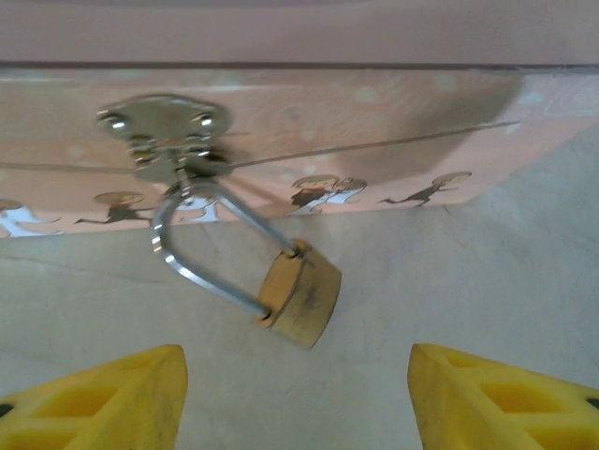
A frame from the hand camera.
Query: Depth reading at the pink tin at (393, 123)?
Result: 83 millimetres
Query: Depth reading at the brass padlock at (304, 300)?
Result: 117 millimetres
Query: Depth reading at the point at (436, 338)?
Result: 141 millimetres
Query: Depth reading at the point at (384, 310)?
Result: 141 millimetres
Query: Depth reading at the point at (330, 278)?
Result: 127 millimetres
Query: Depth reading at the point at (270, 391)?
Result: 127 millimetres
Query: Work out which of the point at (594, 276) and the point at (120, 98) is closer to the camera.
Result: the point at (120, 98)
